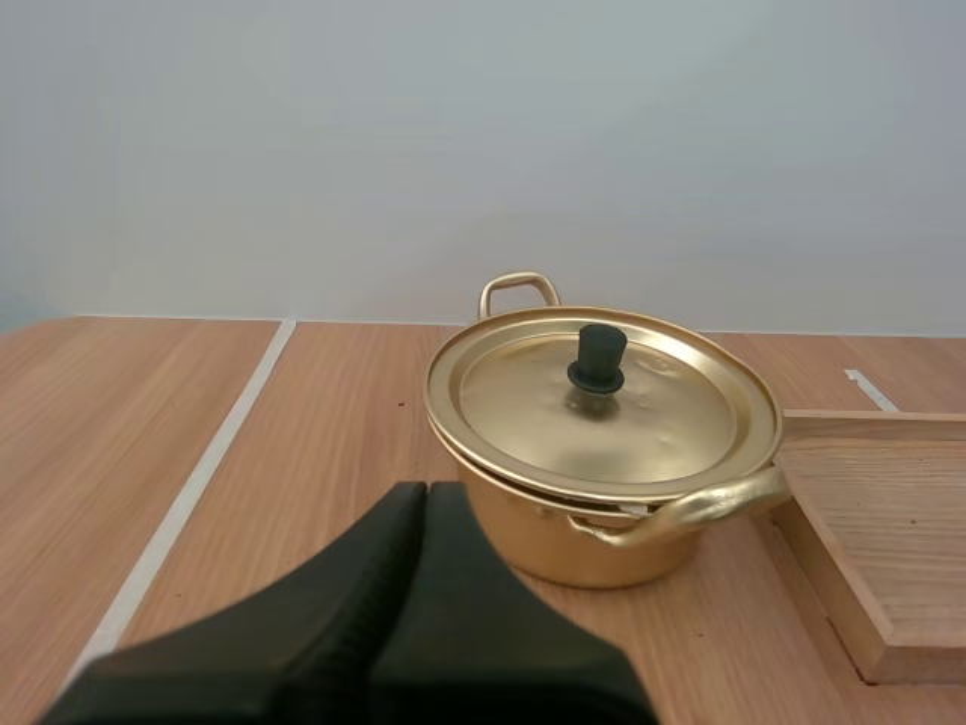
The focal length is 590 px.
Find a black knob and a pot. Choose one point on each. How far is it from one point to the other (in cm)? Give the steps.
Black knob: pixel (595, 370), depth ≈ 27.4 cm
Pot: pixel (606, 434), depth ≈ 25.3 cm
Gap across the image ≈ 2.7 cm
Depth gap = 27.4 - 25.3 = 2.1 cm
Distance = sqrt(gap across the image^2 + depth gap^2) = sqrt(2.7^2 + 2.1^2) = 3.4 cm
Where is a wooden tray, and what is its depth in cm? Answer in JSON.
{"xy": [873, 524], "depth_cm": 30.0}
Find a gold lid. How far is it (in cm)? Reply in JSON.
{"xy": [692, 422], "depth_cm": 26.5}
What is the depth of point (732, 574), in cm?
28.2
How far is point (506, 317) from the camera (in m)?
0.34
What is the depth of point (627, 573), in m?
0.26
